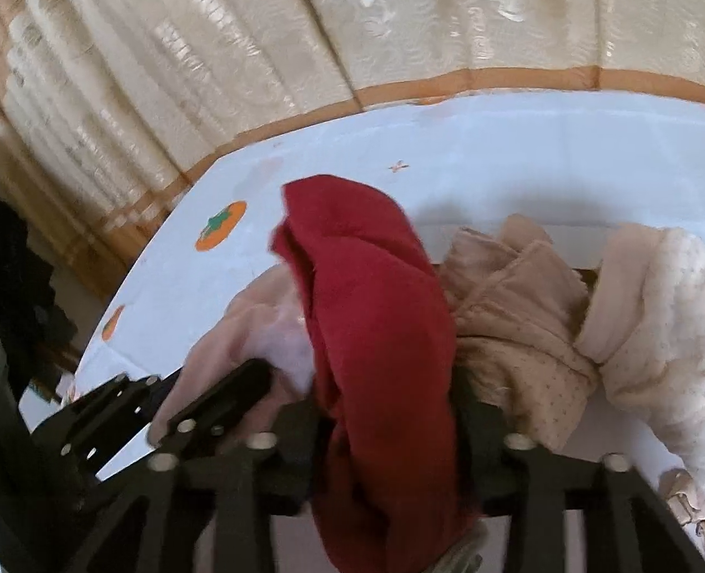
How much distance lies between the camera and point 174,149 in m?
0.605

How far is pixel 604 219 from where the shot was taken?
0.183 meters

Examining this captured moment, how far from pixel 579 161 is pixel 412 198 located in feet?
0.492

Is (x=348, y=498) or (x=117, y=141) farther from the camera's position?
(x=117, y=141)

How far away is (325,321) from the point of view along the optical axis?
89 mm

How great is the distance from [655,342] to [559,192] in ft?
0.546

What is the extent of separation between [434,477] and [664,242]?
11.9cm

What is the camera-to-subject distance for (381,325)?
0.271ft

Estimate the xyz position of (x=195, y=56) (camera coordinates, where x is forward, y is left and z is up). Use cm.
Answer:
(40.0, 25.5, 35.3)

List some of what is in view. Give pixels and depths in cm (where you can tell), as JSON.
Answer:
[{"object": "cream dotted garment", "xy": [700, 350]}, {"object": "beige dotted garment", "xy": [523, 328], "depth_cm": 10.6}, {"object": "dark red garment", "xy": [378, 328], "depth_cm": 8.2}]

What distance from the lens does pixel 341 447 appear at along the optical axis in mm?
83

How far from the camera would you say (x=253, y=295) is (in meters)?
0.168

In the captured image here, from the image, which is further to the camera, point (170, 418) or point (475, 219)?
point (475, 219)

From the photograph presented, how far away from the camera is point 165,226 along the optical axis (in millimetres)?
523

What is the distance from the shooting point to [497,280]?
0.118 metres

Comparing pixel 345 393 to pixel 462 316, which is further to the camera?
pixel 462 316

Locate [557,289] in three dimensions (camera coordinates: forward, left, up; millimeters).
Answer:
(109, -75, -1)

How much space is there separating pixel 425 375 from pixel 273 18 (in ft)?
1.505
